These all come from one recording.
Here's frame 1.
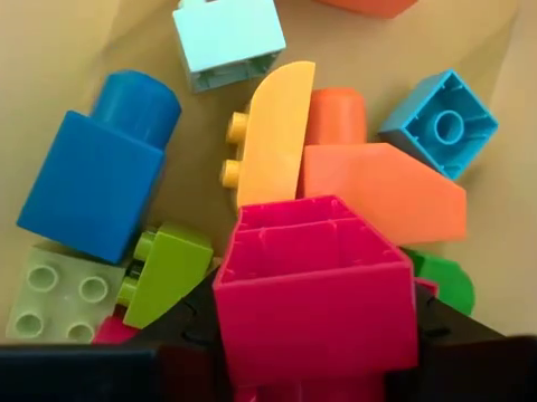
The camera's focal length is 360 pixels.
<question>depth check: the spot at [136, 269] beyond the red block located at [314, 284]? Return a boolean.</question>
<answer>True</answer>
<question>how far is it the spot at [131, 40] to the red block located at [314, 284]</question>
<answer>12.5 cm.</answer>
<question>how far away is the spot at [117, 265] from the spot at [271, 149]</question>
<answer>6.8 cm.</answer>
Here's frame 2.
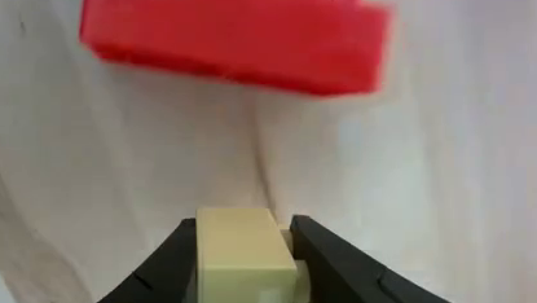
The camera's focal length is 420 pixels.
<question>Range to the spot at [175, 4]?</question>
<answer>8.0 cm.</answer>
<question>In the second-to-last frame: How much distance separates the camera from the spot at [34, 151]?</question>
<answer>13.4 cm.</answer>
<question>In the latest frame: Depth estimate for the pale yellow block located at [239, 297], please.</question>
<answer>7.9 cm.</answer>
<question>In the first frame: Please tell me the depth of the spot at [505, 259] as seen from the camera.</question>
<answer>18.3 cm.</answer>
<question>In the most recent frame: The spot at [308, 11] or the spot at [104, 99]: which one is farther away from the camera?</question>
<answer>The spot at [104, 99].</answer>
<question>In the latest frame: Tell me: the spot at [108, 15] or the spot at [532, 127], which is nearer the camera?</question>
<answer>The spot at [108, 15].</answer>
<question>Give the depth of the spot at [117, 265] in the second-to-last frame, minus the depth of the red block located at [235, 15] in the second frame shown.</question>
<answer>4.4 cm.</answer>
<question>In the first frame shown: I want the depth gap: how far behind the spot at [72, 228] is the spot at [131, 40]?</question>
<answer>3.0 cm.</answer>
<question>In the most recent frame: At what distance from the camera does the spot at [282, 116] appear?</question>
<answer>12.1 cm.</answer>
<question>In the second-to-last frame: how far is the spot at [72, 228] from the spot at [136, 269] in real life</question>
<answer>2.8 cm.</answer>
